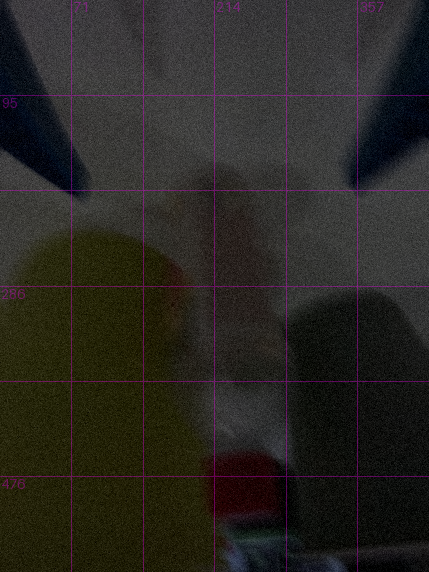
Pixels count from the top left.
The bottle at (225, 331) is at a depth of 17 cm.
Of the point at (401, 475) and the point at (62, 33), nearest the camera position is the point at (62, 33).
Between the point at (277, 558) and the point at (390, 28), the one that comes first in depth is the point at (390, 28).
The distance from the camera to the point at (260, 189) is 27 cm.
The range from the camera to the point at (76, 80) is 20 cm.
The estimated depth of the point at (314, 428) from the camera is 33 cm.
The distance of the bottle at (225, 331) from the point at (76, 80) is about 16 cm.
